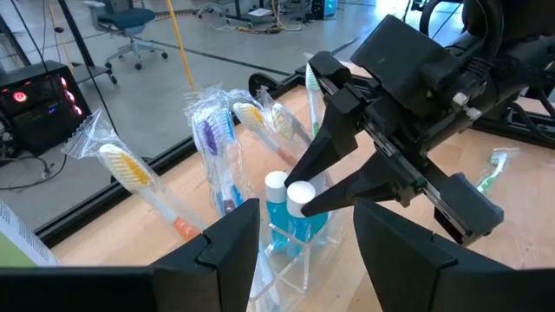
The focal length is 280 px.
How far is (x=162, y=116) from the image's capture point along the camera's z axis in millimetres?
2237

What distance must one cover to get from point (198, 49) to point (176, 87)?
1063 mm

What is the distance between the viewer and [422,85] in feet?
0.50

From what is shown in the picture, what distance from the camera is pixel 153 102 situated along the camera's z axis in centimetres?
243.0

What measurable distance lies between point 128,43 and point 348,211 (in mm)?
4046

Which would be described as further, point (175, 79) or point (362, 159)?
point (175, 79)

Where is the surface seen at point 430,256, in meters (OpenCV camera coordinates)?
(0.033, 0.022, 0.061)

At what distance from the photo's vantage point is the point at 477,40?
179 millimetres

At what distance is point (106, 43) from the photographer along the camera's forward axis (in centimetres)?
348.0

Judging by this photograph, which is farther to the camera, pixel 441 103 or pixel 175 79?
pixel 175 79

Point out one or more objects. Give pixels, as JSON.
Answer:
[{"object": "flimsy clear cup", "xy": [298, 259]}]

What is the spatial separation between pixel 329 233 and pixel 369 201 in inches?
8.88

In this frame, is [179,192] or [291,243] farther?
[179,192]

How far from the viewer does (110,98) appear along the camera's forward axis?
2.54m

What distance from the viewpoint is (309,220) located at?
0.23 m

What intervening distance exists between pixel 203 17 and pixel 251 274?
17.564ft

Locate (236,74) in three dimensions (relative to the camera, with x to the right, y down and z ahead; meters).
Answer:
(-0.444, -0.867, 2.874)

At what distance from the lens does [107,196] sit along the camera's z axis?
0.35 metres
